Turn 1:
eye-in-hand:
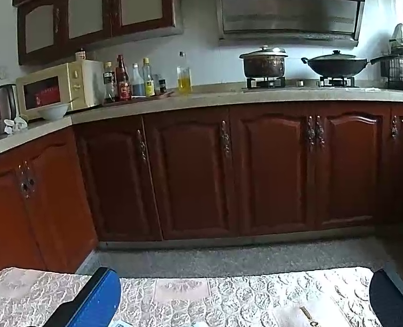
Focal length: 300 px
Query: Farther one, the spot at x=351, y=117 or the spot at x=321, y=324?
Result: the spot at x=351, y=117
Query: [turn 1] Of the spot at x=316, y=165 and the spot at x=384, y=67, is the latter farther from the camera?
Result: yes
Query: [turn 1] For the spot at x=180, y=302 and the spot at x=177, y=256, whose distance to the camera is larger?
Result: the spot at x=177, y=256
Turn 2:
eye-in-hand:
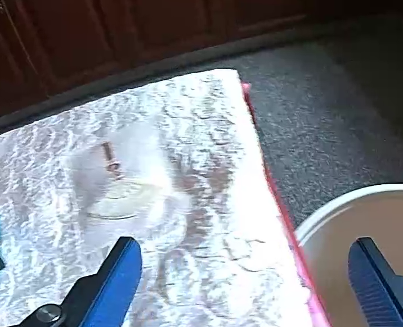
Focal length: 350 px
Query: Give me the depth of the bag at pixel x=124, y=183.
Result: 0.31 metres
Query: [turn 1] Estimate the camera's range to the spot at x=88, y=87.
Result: 1.59 metres
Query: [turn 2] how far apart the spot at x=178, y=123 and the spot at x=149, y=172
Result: 0.07 metres
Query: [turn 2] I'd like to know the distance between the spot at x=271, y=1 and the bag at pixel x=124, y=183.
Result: 1.22 metres
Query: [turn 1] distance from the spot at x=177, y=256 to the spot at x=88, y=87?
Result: 1.07 metres
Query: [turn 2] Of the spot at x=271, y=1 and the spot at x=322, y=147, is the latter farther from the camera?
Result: no
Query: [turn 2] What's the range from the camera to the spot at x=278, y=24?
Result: 1.35 metres
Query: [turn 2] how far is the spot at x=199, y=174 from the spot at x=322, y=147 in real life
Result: 0.80 metres
